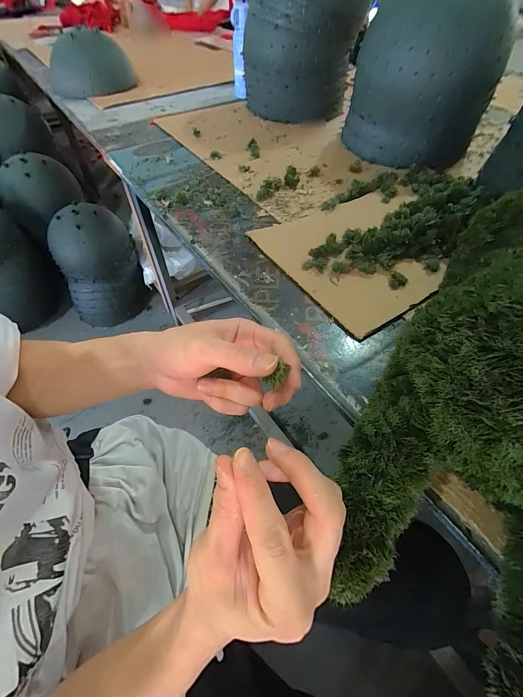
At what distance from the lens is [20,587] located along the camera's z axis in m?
0.26

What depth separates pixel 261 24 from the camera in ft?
2.48

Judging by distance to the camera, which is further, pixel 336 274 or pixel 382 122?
pixel 382 122

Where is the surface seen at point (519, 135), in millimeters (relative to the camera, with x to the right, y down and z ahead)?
(455, -376, 539)

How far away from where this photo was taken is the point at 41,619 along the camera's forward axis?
0.26 m

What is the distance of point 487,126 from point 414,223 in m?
0.73

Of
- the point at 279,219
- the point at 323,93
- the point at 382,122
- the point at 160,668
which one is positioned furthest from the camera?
the point at 323,93

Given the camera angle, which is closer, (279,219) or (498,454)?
(498,454)

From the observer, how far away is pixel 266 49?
2.557 feet

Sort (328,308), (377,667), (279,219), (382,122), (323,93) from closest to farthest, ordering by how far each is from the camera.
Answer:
(328,308), (279,219), (382,122), (377,667), (323,93)

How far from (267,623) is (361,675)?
0.94 m

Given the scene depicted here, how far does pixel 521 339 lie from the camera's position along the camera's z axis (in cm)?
21.5

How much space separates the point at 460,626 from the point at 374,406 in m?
0.25

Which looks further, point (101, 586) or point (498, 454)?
point (101, 586)

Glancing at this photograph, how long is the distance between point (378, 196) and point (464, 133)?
0.27 m

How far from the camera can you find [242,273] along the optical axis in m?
0.54

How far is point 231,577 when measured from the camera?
17.7cm

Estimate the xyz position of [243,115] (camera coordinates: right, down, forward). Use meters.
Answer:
(-0.059, -0.753, 0.969)

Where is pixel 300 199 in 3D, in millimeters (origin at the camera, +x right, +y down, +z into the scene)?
(86, -331, 676)

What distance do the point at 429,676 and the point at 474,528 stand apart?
2.465 ft

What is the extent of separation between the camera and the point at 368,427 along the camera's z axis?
322 mm

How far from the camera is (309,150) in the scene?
0.83m

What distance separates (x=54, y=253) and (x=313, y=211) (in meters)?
1.14
